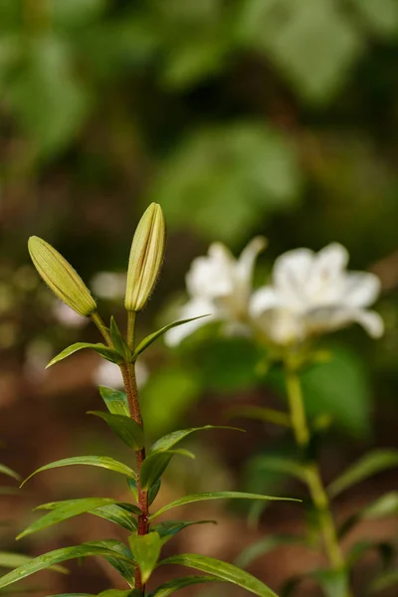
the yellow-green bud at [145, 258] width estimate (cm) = 2
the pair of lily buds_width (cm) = 7
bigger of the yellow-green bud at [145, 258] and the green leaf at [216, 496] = green leaf
